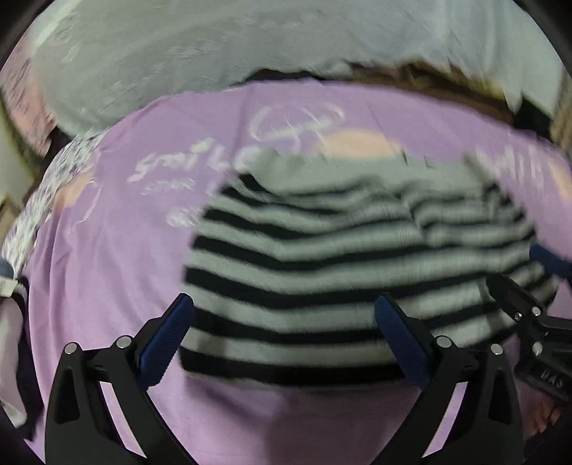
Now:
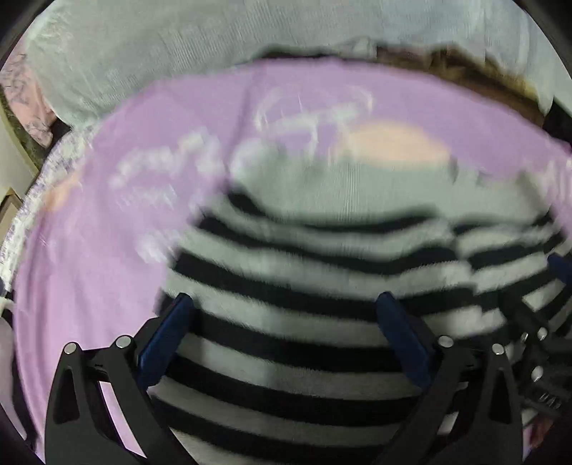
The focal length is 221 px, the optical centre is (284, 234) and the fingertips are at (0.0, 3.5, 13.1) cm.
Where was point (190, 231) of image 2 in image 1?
[210, 207]
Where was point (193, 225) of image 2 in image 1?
[212, 202]
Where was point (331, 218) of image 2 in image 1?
[316, 197]
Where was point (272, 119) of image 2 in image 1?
[264, 131]
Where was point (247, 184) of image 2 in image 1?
[252, 171]
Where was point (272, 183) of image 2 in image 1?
[269, 171]
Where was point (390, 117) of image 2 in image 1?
[358, 124]
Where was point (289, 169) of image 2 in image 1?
[280, 162]
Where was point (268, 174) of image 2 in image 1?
[266, 165]
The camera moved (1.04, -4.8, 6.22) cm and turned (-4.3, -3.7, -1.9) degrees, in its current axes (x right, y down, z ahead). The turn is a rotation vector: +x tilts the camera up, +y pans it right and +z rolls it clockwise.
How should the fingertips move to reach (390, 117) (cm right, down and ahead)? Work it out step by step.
In image 1: (358, 124)
Lens distortion: too large to triangulate
Depth by eye ≈ 23.5 cm
Right of the camera ≈ 13.9 cm
Down from the camera ≈ -15.3 cm
From the fingertips = (right, down, depth) − fingertips = (13.9, -15.3, 23.5) − (0.0, 3.5, 13.1) = (13.9, -18.8, 10.4) cm
Between the fingers? no
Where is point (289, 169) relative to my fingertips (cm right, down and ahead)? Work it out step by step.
In image 1: (280, 162)
Lens distortion: too large to triangulate
Depth by eye ≈ 16.7 cm
Right of the camera ≈ 0.4 cm
Down from the camera ≈ -5.1 cm
From the fingertips = (right, down, depth) − fingertips = (0.4, -5.1, 16.7) − (0.0, 3.5, 13.1) = (0.4, -8.6, 3.6) cm
Between the fingers? no
